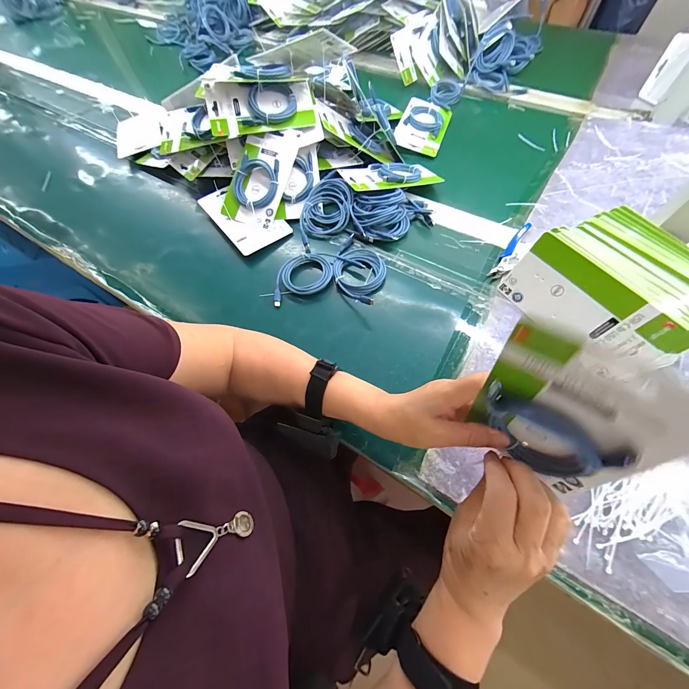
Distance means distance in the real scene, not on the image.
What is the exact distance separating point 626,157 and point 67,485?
0.93 m

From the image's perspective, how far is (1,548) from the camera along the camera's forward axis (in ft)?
0.42

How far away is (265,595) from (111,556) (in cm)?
11.2

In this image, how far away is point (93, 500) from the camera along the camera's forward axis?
0.16m

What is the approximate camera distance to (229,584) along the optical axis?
0.648 feet

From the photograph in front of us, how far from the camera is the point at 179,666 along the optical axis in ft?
0.51

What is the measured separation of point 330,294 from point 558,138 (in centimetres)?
60.8

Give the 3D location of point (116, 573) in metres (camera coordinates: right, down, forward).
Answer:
(-0.122, 0.122, 0.157)

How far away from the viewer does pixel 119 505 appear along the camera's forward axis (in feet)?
0.56

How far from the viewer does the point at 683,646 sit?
0.861ft

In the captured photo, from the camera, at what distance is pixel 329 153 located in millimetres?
574

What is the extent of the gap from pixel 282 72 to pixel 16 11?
1472 millimetres

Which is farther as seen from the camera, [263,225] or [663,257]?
[263,225]

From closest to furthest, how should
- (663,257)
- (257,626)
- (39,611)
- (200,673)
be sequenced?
(39,611)
(200,673)
(257,626)
(663,257)

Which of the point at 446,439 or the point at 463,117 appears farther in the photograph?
the point at 463,117

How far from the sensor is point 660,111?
1.951ft

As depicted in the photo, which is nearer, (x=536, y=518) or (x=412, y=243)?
(x=536, y=518)

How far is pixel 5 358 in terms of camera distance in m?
0.15

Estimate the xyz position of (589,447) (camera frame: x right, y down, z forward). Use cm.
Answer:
(16.1, 6.8, 19.3)

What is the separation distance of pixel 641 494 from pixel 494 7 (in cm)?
128.7

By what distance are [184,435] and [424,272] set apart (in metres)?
0.40

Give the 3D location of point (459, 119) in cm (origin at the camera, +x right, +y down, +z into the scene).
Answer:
(26.5, -51.9, 67.8)

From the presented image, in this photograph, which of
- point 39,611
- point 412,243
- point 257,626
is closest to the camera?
point 39,611
